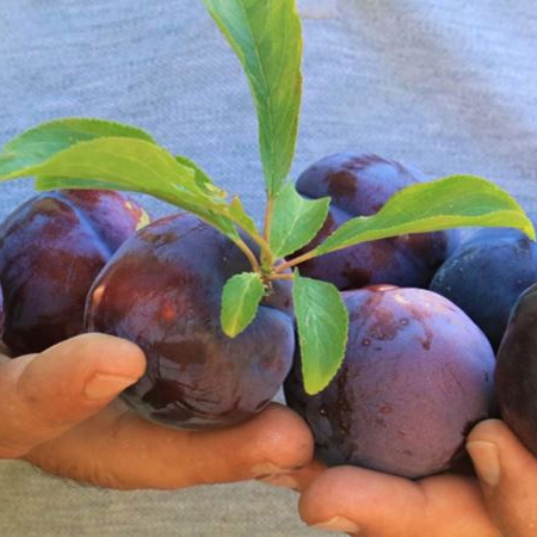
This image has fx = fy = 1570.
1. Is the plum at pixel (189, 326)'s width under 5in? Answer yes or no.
Yes
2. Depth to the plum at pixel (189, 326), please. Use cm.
41.6cm
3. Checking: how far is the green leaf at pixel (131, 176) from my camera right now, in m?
0.395m
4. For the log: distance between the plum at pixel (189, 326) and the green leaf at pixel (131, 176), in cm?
4.6cm
